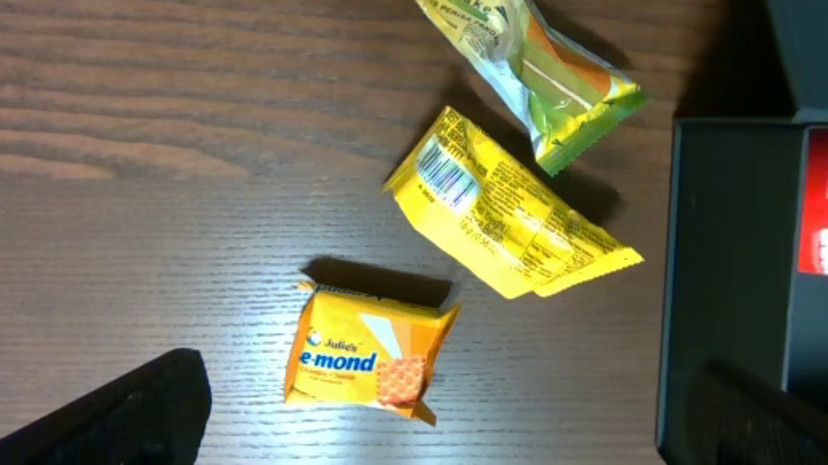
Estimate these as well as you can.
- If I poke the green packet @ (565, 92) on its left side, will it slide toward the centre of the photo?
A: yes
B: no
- B
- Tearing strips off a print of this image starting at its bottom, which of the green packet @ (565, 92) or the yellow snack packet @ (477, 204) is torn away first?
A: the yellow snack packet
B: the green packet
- A
